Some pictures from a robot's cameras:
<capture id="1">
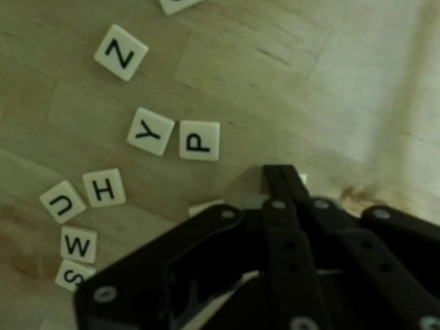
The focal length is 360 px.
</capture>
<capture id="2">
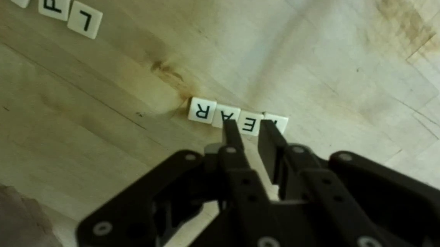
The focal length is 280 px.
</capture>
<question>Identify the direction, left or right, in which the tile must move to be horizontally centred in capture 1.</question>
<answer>right</answer>
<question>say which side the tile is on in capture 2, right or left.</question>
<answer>left</answer>
